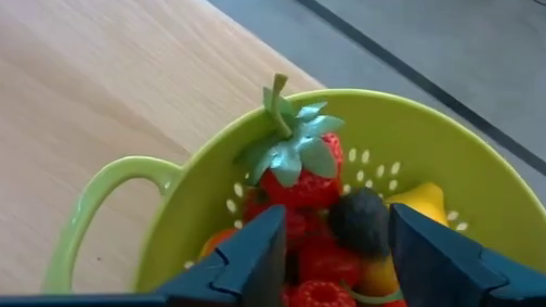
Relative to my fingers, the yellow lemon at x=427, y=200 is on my right.
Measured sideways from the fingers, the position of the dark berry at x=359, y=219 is 0.9 cm to the right.
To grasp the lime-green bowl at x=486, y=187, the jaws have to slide right.
